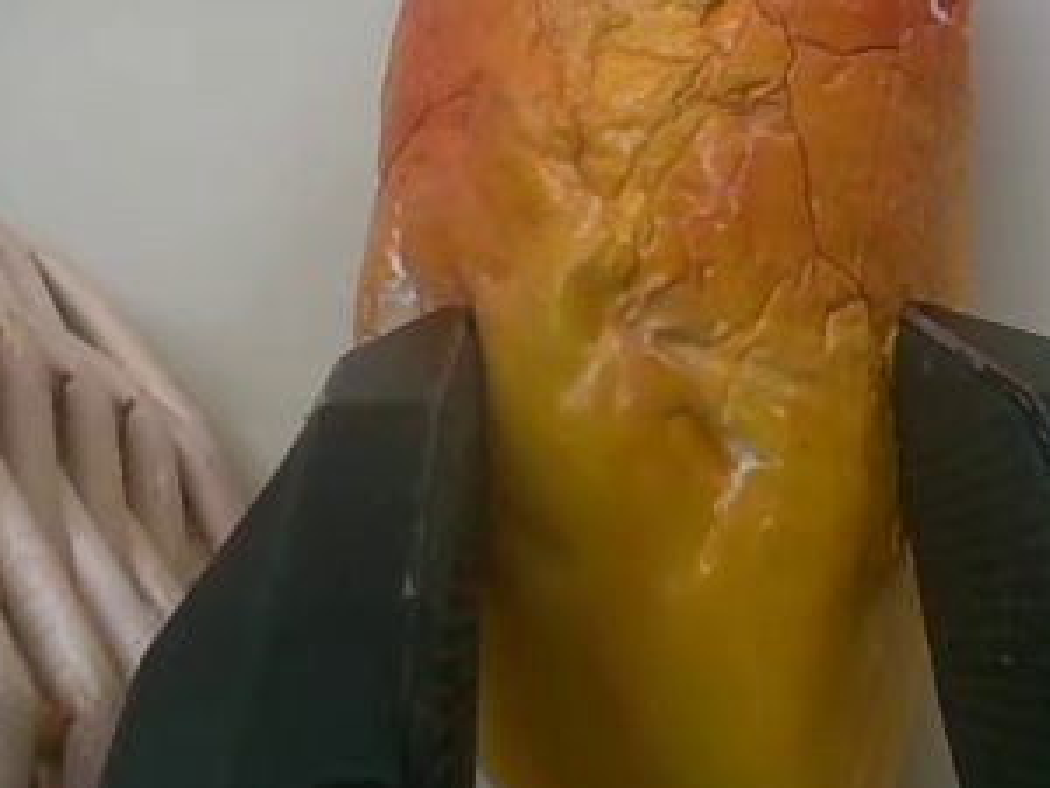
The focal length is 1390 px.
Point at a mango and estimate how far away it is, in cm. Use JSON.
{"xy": [691, 218], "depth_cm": 9.2}
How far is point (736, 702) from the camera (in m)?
0.086
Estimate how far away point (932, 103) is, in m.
0.104
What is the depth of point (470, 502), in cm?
8.5
